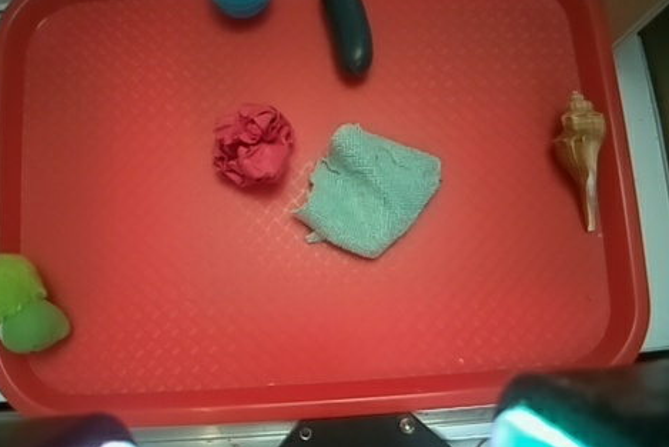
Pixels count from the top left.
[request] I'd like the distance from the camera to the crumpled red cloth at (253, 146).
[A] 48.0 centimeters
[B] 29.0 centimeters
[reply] [B]
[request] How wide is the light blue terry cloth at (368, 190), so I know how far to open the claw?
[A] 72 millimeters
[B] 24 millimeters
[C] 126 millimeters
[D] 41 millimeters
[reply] [A]
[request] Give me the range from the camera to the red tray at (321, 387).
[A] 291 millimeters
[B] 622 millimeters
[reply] [A]
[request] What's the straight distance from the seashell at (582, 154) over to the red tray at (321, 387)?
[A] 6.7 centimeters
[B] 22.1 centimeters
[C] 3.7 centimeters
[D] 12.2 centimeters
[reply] [B]
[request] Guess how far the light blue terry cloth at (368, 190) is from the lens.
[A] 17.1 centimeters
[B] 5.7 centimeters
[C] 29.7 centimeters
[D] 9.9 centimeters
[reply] [C]
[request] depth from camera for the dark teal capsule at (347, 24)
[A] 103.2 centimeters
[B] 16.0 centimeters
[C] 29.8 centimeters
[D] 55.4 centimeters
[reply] [C]
